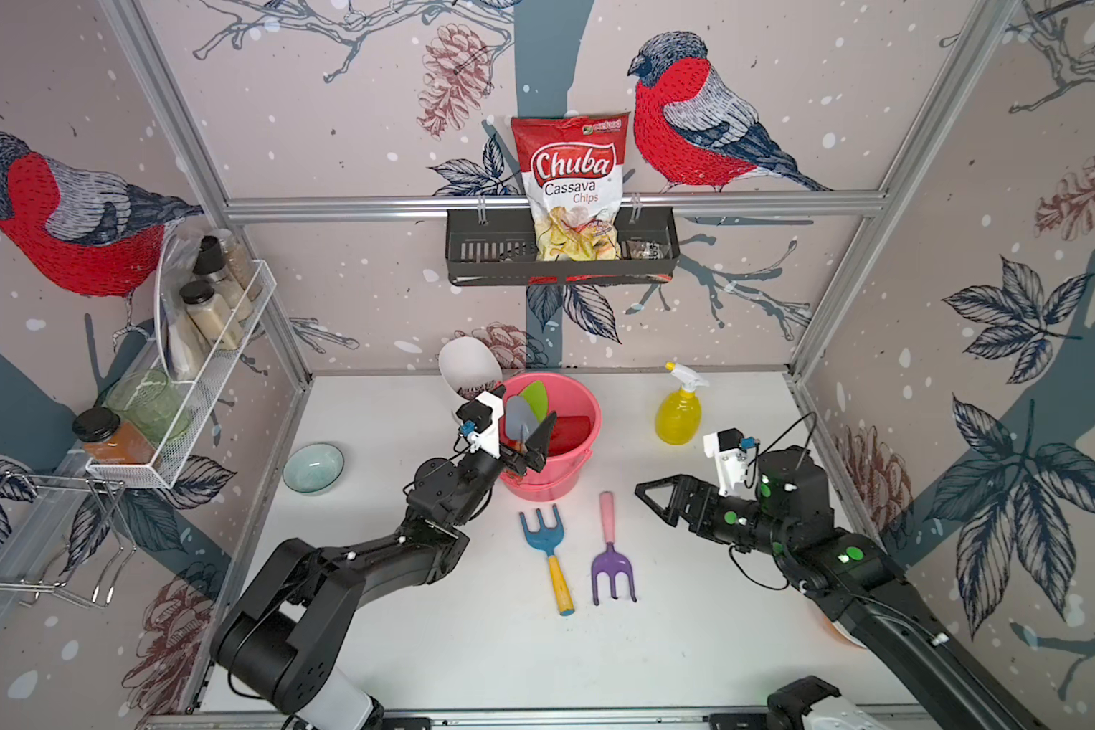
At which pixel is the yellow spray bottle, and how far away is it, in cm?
(678, 416), 111.3 cm
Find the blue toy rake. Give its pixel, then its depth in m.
(548, 540), 0.936 m
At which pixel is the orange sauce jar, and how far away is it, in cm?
(124, 444), 62.3 cm
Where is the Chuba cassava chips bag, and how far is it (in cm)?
(573, 168), 81.7 cm
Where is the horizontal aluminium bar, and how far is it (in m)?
(444, 210), 0.928 m
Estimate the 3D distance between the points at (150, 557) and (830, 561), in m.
0.924
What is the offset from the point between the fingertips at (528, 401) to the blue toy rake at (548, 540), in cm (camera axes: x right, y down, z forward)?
3.8, 24.6, 15.8
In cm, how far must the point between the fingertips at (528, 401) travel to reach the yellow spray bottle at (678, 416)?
46.5
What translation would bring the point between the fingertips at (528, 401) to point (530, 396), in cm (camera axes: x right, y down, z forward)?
0.6, -1.4, 21.7
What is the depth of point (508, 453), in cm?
71.7
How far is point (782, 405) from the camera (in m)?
1.208
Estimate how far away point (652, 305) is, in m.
1.175
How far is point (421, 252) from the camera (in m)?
1.028
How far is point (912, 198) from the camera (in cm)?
91.9
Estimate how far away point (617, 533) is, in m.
0.966
